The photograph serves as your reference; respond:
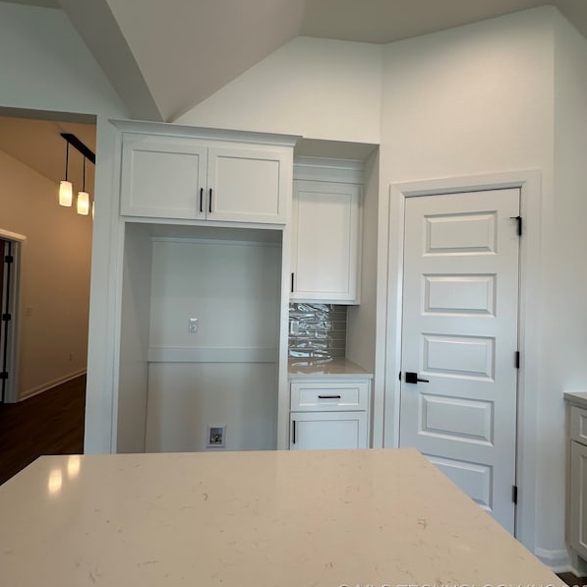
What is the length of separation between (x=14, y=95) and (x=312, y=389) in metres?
2.35

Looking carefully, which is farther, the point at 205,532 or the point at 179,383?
the point at 179,383

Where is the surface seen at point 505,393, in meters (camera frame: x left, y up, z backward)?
(-1.17, -0.55, -1.92)

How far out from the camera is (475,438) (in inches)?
77.7

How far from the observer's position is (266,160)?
2061 millimetres

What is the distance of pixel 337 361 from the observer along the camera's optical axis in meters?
2.57

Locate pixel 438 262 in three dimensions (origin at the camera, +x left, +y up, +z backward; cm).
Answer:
(-85, 19, -205)

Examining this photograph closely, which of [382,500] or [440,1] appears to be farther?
[440,1]

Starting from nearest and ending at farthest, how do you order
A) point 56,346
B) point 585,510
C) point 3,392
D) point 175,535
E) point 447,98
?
point 175,535 → point 585,510 → point 447,98 → point 3,392 → point 56,346

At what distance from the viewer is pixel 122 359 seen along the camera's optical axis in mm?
1964

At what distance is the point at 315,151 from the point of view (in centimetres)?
233

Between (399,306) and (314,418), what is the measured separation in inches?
34.0

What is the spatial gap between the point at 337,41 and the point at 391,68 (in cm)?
38

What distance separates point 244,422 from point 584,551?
1996mm

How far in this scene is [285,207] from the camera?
6.75ft

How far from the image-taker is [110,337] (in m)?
1.92

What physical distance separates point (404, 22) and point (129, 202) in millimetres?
1903

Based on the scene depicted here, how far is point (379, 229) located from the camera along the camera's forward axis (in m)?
2.18

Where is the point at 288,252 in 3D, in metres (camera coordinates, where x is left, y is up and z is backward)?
(0.03, 0.25, -2.09)

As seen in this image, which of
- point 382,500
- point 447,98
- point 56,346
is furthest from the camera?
point 56,346

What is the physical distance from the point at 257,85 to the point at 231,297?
1382 mm

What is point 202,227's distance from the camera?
2159 mm
